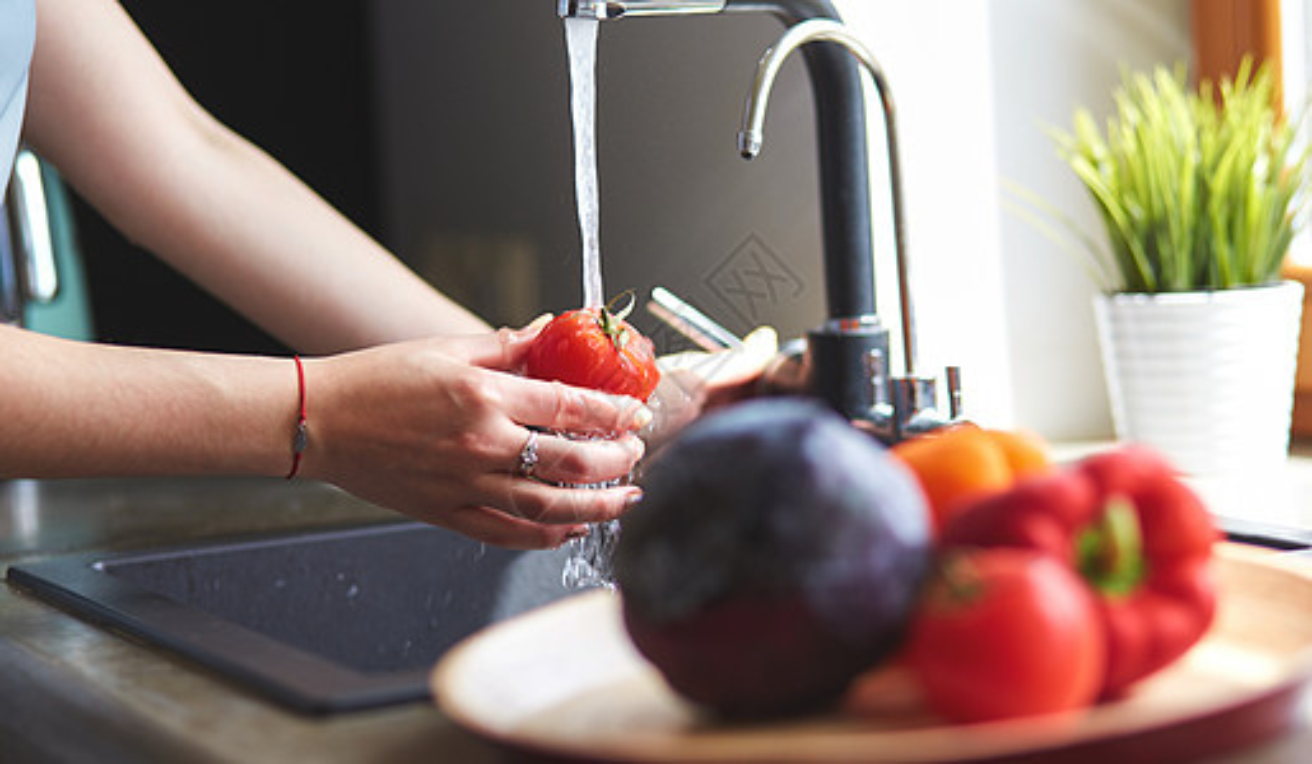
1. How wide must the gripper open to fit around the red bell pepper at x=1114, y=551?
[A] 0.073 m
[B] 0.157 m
A
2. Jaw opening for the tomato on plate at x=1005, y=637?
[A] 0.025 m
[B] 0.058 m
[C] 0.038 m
B
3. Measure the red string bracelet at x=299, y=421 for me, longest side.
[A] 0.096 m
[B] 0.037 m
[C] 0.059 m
C
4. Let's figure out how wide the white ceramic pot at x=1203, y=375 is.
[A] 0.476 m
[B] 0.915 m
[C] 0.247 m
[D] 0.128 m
D
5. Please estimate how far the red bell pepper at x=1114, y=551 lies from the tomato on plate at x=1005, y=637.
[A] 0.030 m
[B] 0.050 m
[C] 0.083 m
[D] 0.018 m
B
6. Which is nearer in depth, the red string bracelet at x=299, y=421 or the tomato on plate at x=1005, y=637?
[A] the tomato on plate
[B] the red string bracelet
A
